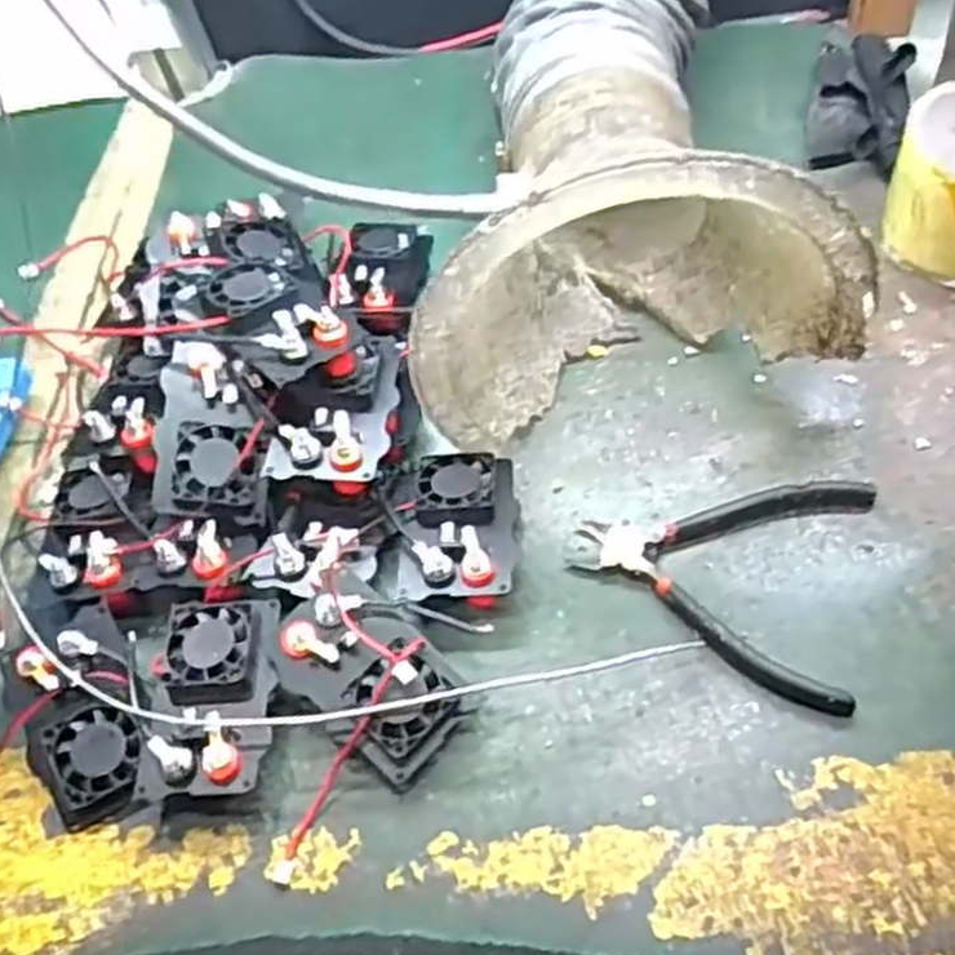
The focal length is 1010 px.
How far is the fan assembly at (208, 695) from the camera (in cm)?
46.6
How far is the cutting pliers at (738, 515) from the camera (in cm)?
48.8
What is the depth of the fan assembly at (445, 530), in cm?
50.4
